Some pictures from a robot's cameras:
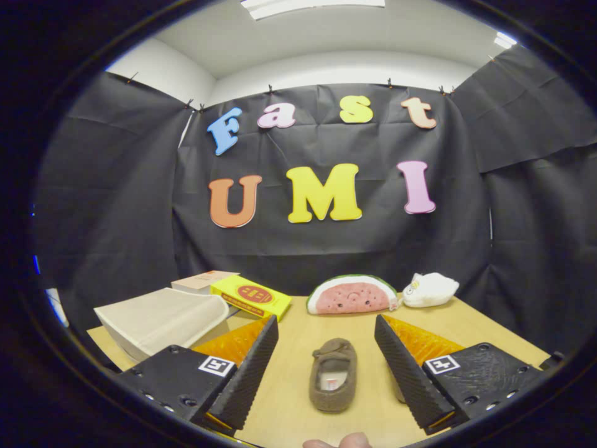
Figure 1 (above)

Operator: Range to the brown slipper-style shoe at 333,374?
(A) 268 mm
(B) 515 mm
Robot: (A) 268 mm
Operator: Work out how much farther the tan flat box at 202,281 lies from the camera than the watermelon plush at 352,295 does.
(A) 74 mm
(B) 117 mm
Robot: (B) 117 mm
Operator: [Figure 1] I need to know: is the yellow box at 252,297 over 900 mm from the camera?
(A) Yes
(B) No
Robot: (B) No
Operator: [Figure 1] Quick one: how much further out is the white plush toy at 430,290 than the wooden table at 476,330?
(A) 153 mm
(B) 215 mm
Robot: (B) 215 mm
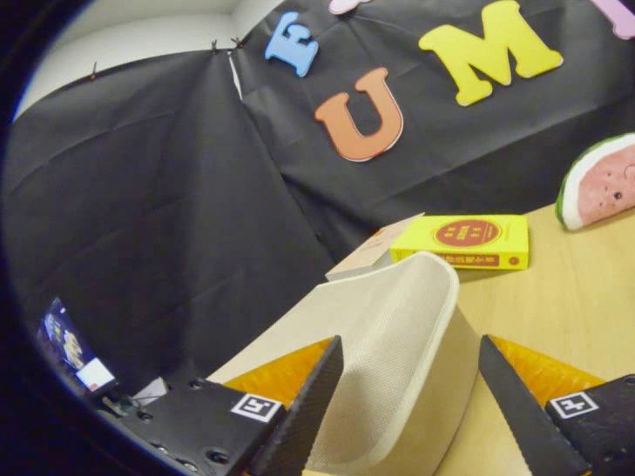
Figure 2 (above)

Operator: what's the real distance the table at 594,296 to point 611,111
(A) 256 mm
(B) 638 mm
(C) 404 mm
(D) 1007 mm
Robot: (B) 638 mm
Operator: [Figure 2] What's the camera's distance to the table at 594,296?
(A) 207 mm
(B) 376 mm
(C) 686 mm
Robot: (A) 207 mm
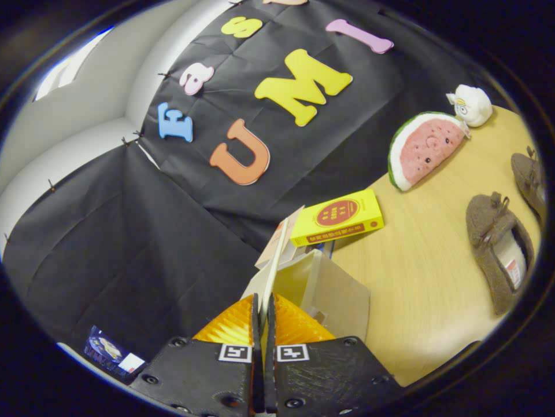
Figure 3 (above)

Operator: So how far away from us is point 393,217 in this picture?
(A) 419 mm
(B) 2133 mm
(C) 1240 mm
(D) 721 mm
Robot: (A) 419 mm
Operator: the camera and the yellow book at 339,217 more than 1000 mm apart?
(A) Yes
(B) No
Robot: (B) No
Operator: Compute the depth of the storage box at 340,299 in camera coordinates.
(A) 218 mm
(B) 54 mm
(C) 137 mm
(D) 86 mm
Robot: (A) 218 mm
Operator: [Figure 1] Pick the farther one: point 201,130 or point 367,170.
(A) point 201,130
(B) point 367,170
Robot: (A) point 201,130
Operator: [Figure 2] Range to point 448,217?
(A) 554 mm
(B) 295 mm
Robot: (A) 554 mm
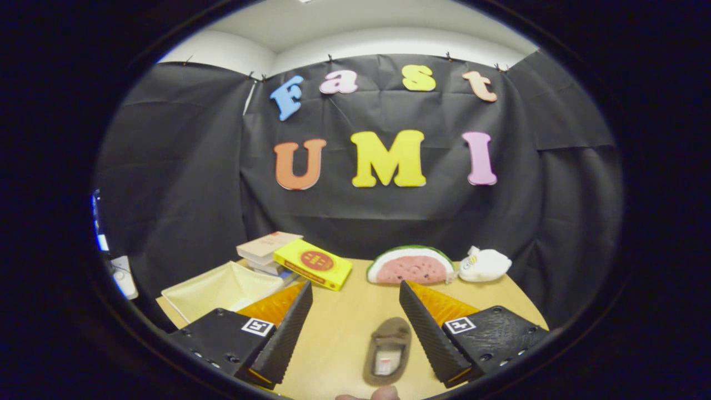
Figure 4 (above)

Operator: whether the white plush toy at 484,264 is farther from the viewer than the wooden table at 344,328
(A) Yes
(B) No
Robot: (A) Yes
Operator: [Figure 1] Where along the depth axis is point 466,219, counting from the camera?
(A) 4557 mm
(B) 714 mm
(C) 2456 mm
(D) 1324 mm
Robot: (B) 714 mm
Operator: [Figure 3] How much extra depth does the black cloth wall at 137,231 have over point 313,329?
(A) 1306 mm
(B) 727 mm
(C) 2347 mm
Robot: (B) 727 mm
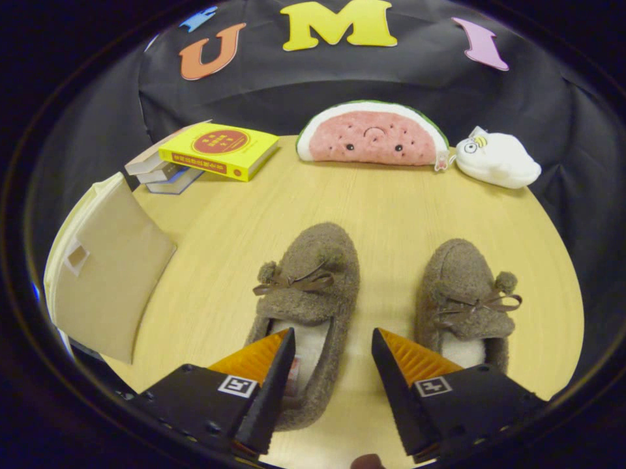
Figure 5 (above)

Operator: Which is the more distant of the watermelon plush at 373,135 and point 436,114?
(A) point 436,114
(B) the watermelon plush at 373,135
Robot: (A) point 436,114
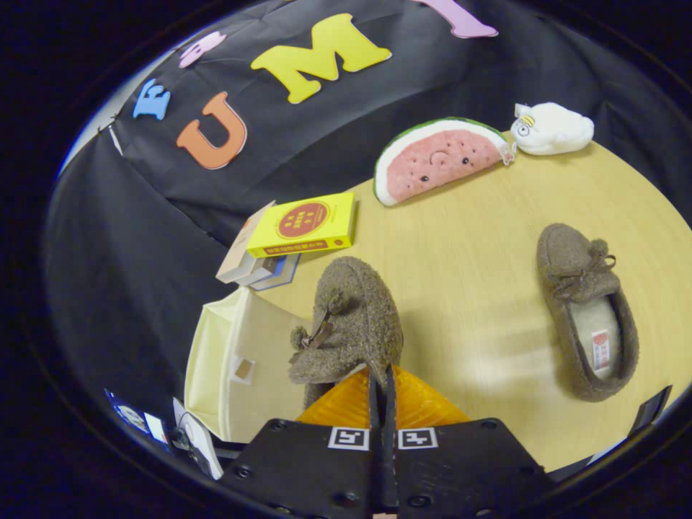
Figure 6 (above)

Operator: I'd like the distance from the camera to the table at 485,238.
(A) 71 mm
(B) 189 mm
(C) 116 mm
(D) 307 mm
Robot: (D) 307 mm
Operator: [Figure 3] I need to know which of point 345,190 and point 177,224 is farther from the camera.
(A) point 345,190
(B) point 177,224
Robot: (B) point 177,224
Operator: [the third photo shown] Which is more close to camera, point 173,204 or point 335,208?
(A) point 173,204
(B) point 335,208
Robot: (B) point 335,208
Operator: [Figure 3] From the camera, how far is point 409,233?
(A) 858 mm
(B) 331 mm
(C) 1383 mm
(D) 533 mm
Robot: (B) 331 mm
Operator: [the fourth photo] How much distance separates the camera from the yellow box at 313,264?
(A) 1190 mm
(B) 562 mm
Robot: (B) 562 mm
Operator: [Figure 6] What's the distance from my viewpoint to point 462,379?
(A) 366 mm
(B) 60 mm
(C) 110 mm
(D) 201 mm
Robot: (D) 201 mm
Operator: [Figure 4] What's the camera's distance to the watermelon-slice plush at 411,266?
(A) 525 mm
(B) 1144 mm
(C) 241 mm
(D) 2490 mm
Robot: (A) 525 mm
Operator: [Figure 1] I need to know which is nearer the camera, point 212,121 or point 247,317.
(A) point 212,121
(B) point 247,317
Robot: (B) point 247,317
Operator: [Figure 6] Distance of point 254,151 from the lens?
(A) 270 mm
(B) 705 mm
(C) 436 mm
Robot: (B) 705 mm
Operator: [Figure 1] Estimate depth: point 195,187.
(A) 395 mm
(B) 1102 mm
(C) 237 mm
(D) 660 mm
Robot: (B) 1102 mm
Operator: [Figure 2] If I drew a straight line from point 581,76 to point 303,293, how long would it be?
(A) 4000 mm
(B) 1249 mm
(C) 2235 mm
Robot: (B) 1249 mm
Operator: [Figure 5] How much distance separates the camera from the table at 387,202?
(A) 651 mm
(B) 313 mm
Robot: (B) 313 mm
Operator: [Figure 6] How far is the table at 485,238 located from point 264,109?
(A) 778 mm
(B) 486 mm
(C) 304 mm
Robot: (A) 778 mm
